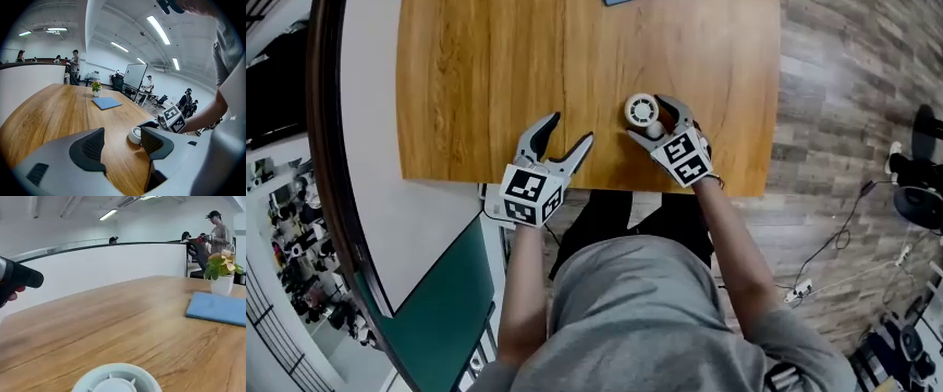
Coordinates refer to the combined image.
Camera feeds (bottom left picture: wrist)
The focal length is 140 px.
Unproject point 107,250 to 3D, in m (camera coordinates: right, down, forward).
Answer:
(-0.085, -0.253, 0.801)

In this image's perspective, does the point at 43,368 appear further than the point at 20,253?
No

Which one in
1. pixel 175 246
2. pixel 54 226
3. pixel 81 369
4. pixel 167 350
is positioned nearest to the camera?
pixel 81 369

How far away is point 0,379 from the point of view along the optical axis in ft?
0.443

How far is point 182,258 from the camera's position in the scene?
1.251 metres

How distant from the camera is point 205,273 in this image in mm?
431

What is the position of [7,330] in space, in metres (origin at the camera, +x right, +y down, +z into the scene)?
(-0.360, 0.093, 0.334)

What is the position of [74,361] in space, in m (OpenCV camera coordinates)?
(-0.073, 0.097, 0.177)

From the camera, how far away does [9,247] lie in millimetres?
4495

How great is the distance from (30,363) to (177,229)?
5563mm

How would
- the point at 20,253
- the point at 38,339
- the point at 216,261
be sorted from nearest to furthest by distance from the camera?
the point at 38,339
the point at 216,261
the point at 20,253

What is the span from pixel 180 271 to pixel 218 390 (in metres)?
1.265

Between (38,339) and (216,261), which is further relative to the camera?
(216,261)

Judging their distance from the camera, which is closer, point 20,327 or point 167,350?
point 167,350

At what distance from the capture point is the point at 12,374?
0.486 feet

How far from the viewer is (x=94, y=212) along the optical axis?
604.1 cm

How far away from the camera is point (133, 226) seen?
579.5 cm

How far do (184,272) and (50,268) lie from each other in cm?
114.4

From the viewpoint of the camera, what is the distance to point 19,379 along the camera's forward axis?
14.0 cm

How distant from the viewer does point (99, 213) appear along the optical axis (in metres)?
6.144

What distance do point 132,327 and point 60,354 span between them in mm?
145

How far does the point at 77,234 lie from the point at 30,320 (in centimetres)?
633.4

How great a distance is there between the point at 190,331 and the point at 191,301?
139mm
